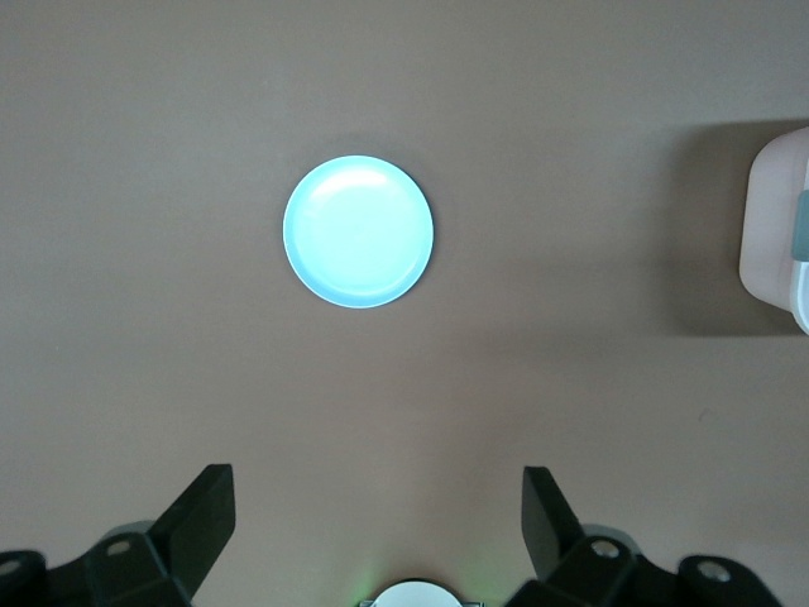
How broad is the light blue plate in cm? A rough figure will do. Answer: Approx. 19 centimeters
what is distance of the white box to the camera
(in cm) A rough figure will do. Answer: Approx. 50 centimeters
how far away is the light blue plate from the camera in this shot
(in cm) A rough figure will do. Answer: Approx. 61 centimeters
